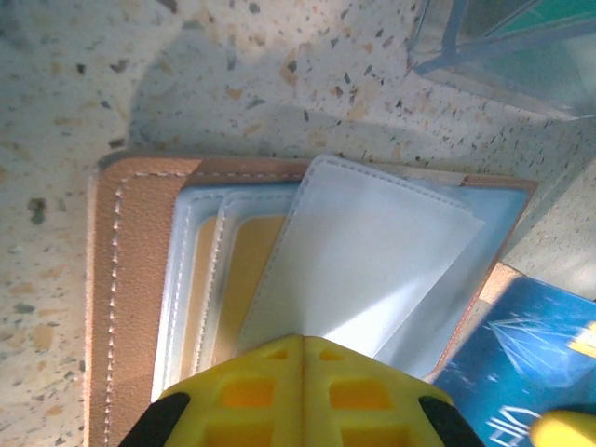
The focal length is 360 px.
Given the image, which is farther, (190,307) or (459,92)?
(459,92)

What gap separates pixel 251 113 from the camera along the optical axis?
0.066 m

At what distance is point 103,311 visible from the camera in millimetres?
66

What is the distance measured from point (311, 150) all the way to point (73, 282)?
0.169 feet

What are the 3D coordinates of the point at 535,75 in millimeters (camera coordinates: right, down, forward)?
(77, -48, 116)

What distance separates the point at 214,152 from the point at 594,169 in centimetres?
23.1

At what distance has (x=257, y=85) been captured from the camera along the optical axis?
0.210 ft

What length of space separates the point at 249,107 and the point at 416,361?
143 millimetres

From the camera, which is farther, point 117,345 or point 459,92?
point 459,92

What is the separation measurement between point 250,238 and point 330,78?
0.036m

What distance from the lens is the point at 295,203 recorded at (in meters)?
0.080

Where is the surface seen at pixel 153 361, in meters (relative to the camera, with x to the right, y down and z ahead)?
(-0.031, 0.030, 0.077)

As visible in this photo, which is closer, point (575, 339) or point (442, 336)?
point (575, 339)

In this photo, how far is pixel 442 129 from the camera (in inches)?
4.02

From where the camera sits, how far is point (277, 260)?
83mm

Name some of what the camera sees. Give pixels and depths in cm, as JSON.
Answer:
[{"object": "raised stitched leaf", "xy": [372, 242], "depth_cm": 10.1}]

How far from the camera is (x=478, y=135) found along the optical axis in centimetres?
11.4

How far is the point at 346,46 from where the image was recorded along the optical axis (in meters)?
0.071
